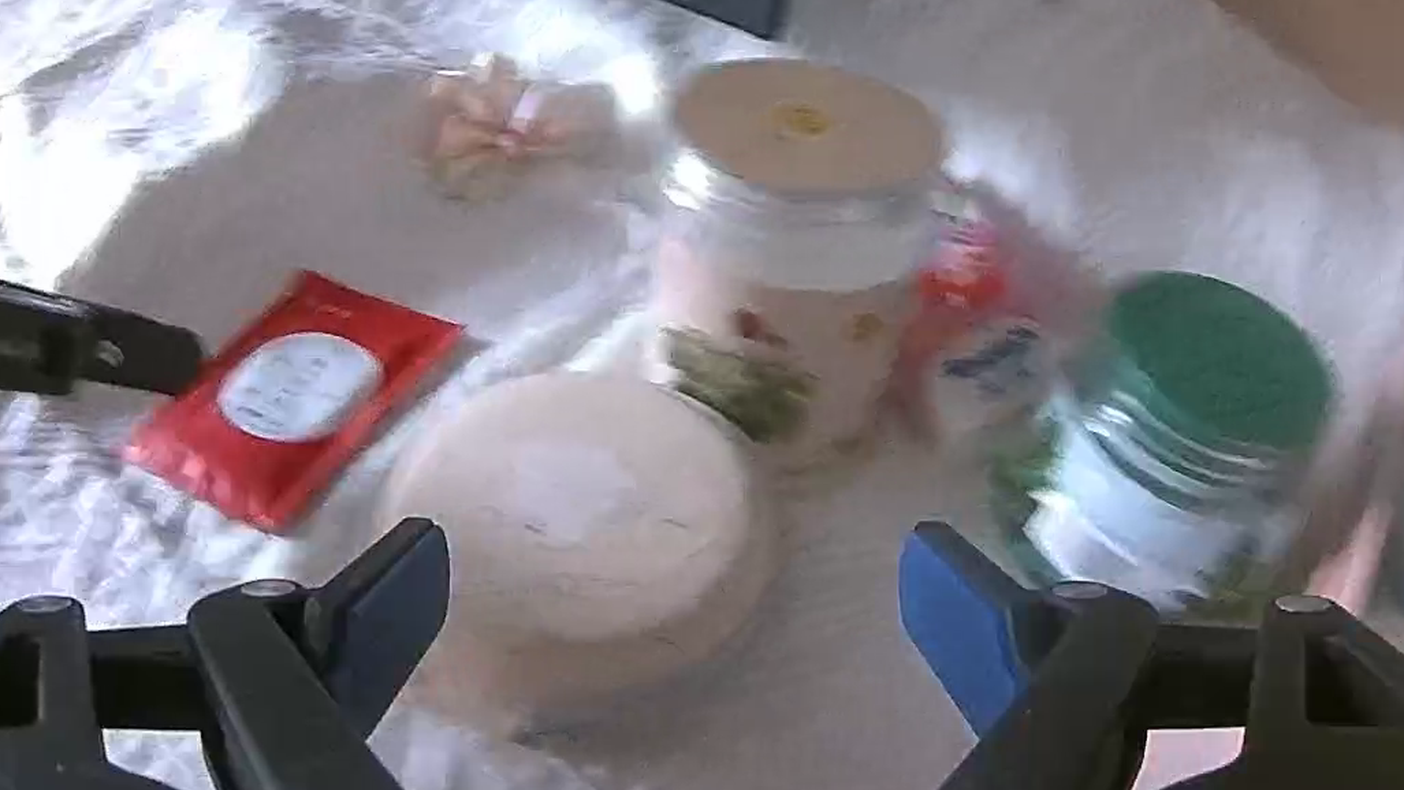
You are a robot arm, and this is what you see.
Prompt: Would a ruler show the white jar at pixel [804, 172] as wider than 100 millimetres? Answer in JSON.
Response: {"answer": false}

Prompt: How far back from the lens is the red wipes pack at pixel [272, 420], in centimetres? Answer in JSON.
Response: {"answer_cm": 28.2}

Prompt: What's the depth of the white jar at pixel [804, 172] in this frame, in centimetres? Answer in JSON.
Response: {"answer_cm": 23.6}

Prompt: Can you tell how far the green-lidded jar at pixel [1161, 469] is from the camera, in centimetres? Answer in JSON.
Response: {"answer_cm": 21.2}

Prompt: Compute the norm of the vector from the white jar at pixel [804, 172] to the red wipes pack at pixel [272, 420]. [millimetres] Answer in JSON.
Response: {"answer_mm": 168}

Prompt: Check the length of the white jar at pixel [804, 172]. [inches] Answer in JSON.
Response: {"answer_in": 4.2}

